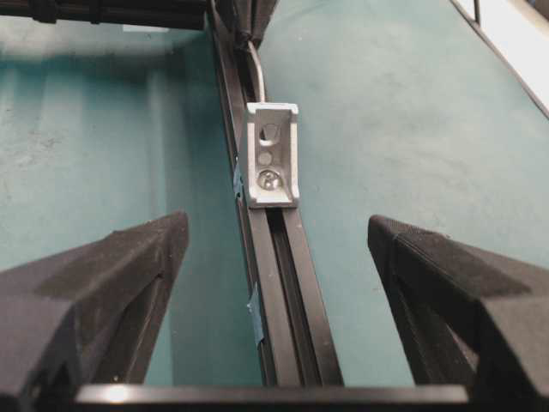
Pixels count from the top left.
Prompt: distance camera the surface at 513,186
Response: 28.5 centimeters.

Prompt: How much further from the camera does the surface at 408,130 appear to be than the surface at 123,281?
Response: 19.4 centimeters.

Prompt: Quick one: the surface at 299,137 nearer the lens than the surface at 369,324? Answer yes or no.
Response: No.

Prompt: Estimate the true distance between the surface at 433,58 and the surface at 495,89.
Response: 4.6 centimeters.

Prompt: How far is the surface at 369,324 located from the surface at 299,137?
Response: 11.5 centimeters.

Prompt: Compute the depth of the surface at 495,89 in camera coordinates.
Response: 35.4 centimeters.

